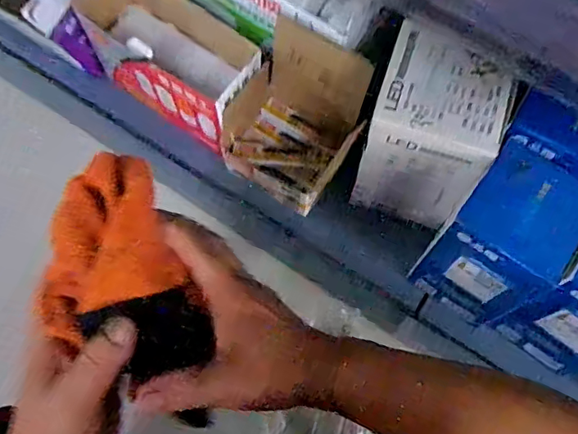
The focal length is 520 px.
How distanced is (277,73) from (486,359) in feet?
1.402

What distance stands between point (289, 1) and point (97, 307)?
427mm

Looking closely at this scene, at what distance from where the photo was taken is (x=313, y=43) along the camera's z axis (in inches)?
23.40

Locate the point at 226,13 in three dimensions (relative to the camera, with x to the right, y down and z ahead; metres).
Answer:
(-0.072, -0.241, 0.646)

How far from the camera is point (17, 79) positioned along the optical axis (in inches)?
31.24

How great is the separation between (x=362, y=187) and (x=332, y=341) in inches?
11.16

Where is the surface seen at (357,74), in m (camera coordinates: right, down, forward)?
(0.078, -0.156, 0.587)

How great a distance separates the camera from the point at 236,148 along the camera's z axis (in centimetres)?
66.4

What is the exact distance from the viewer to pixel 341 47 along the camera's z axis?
1.910 ft

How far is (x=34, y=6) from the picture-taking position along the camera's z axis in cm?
66.0

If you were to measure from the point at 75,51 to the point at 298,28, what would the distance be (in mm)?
304

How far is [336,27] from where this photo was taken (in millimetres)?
575

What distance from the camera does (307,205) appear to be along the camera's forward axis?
65.1 centimetres

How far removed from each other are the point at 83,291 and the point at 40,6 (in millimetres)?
514

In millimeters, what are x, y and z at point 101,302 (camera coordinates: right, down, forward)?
(-96, 45, 273)

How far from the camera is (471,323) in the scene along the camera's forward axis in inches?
23.84

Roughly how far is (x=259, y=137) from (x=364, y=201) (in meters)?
0.161

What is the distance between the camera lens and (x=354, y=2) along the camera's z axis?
22.01 inches
